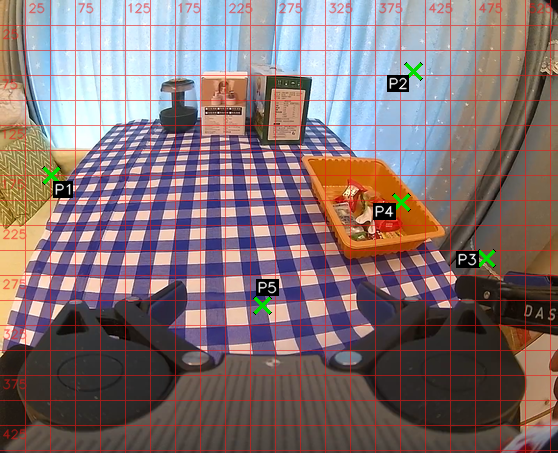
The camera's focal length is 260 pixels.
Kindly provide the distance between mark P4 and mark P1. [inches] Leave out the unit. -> 57.7
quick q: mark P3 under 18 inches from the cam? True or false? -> false
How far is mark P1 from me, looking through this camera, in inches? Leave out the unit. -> 37.3
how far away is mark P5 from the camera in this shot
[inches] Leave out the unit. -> 13.6
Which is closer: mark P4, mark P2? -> mark P4
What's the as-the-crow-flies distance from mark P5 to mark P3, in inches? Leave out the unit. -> 49.2
